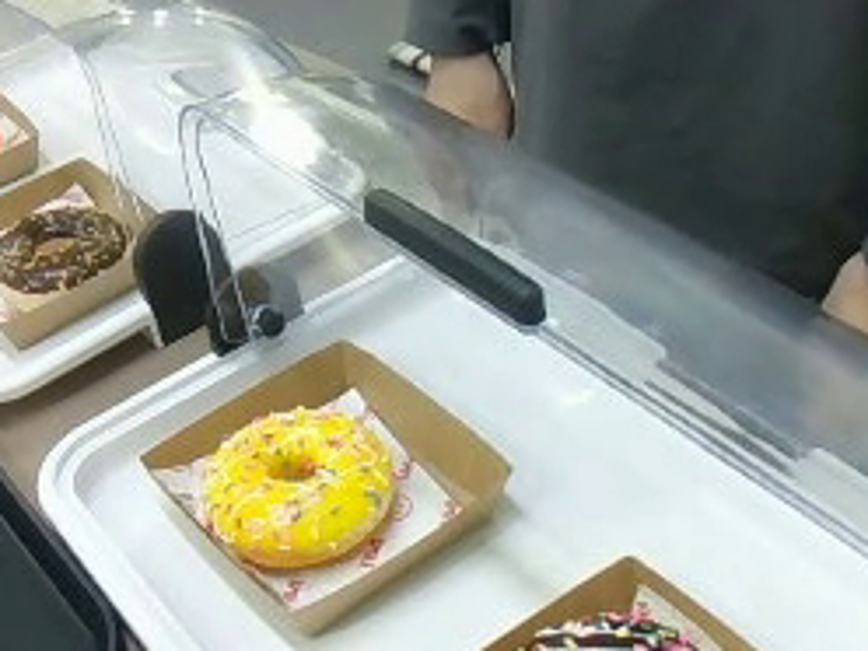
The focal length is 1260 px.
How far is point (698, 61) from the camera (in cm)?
61.6
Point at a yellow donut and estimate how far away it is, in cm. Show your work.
Location: (306, 477)
Endpoints: (209, 502), (389, 476)
Size in pixels = √((389 − 209)² + (502 − 476)²) = 182 px
True size ≈ 8.5 cm
Depth = focal length × true size / size in pixels = 1260 × 8.5 / 182 = 58.8 cm
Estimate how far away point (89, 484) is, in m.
0.64
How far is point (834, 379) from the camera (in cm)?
39.8
